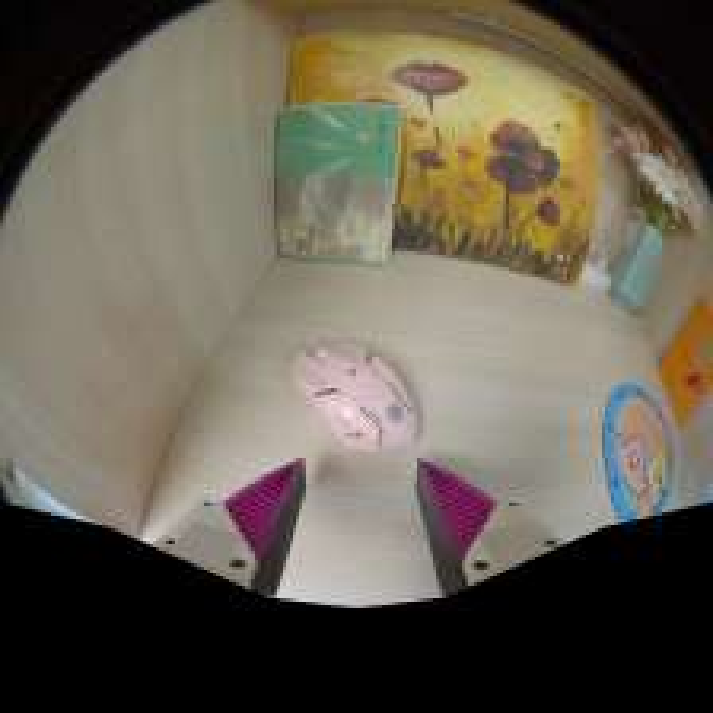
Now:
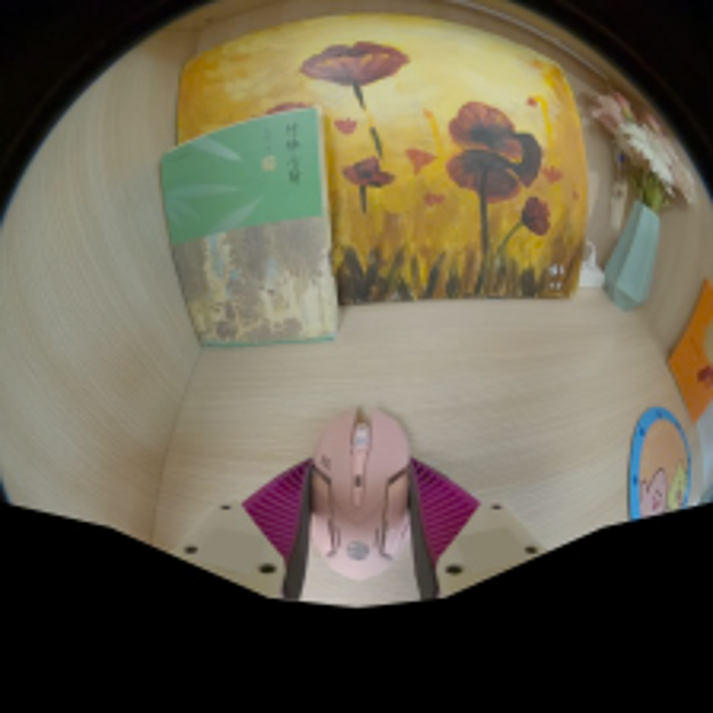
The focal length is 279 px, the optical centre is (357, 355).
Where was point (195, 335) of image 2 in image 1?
[276, 246]
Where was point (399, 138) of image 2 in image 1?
[454, 138]
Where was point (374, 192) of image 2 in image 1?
[430, 171]
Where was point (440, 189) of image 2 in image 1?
[478, 178]
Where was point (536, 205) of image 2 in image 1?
[550, 203]
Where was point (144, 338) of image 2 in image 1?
[246, 230]
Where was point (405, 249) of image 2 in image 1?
[447, 216]
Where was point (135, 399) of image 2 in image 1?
[229, 266]
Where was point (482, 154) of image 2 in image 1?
[511, 159]
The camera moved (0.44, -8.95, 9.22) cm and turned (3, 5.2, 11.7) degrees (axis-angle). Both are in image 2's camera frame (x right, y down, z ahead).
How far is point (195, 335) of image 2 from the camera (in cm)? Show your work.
In image 1: (276, 246)
Lens distortion: too large to triangulate
Depth ~ 28.7 cm
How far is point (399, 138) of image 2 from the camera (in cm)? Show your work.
In image 1: (454, 138)
Lens distortion: too large to triangulate
Depth ~ 20.8 cm
